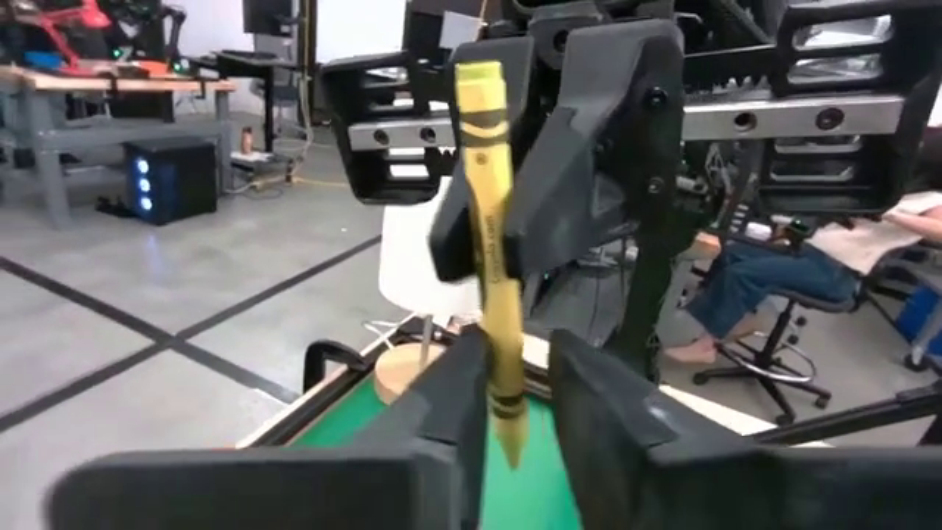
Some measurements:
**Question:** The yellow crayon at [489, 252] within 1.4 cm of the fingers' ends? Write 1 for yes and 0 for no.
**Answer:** 0

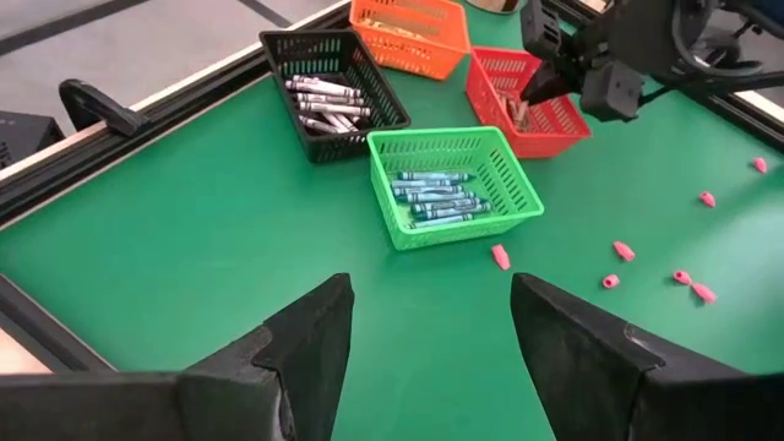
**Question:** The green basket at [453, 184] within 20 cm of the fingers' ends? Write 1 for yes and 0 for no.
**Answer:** 0

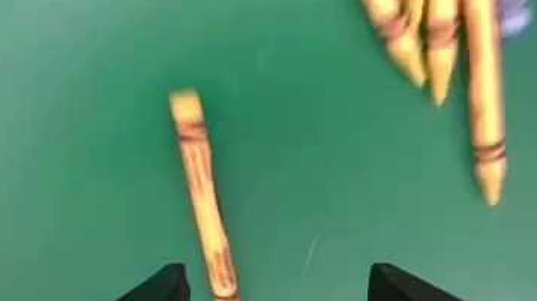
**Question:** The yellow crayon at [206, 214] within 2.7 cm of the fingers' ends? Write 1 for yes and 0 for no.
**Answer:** 0

